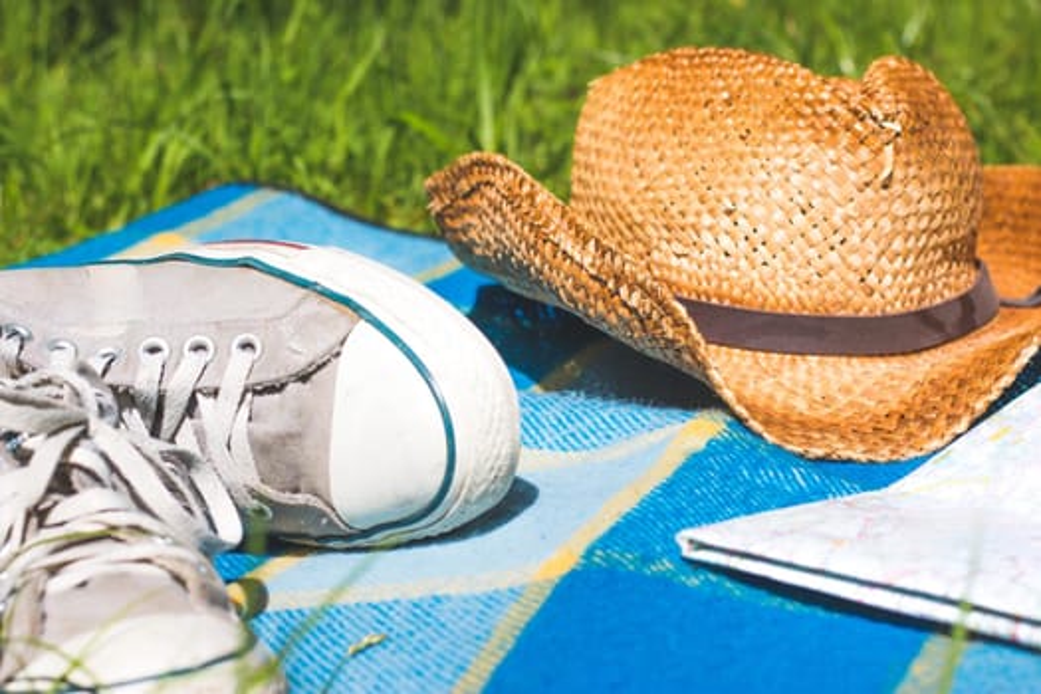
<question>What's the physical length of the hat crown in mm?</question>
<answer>174 mm</answer>
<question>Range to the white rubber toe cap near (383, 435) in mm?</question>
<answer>910 mm</answer>
